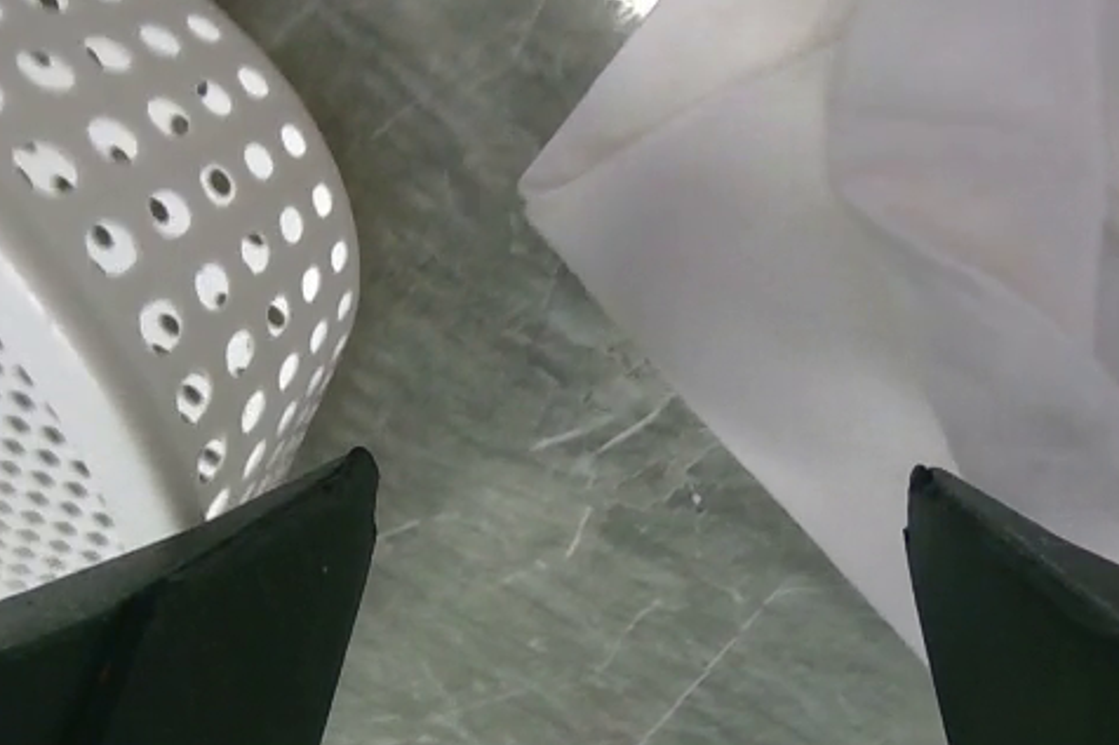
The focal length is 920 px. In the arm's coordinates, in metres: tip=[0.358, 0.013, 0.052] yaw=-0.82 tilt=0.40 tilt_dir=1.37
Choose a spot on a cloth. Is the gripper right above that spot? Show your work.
Cloth: at (1004, 165)
Going straight down, the gripper lands at: (698, 352)
Error right in the picture ≈ 0.050 m
Error up in the picture ≈ 0.045 m
Picture right, in the arm's axes = (cos(yaw), sin(yaw)) = (cos(-0.82), sin(-0.82)) = (0.682, -0.731)
Picture up, in the arm's axes = (-sin(yaw), cos(yaw)) = (0.731, 0.682)
Move = error right × picture right + error up × picture up = 0.050 × (0.682, -0.731) + 0.045 × (0.731, 0.682) = (0.067, -0.006) m
New position = tip + move = (0.358, 0.013) + (0.067, -0.006) = (0.425, 0.007) m
Distance to move = √(0.067² + (-0.006)²) = 0.067 m
Lined up (within 0.02 m)? 0.067 ≥ 0.02, so no
